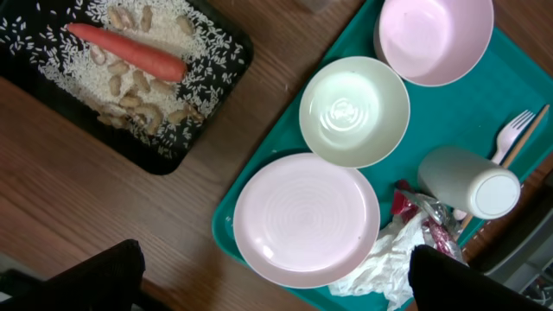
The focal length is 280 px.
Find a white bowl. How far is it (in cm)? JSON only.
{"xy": [354, 107], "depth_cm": 33.3}
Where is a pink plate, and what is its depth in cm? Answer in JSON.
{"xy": [306, 225], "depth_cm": 37.4}
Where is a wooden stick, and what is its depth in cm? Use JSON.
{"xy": [513, 154], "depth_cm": 35.9}
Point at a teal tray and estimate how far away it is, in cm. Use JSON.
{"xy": [461, 111], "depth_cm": 34.9}
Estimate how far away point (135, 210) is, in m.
0.37
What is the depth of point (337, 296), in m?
0.41
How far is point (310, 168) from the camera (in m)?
0.35
